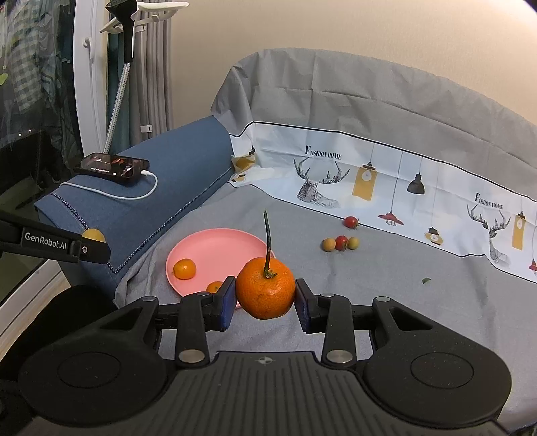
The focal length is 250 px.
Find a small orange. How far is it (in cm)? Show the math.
Location: (185, 267)
Opposite edges: (184, 258), (184, 279)
Size in the image = 279 - 258 = 21 px
True size: about 3.6 cm
Depth = focal length * true size / size in the image = 250 * 3.6 / 21 = 42.9 cm
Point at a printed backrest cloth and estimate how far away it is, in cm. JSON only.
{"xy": [401, 149], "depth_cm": 66.4}
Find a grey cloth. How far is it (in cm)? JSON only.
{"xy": [470, 302], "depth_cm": 39.5}
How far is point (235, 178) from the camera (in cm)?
76.2
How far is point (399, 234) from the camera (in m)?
0.59
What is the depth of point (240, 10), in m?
0.74
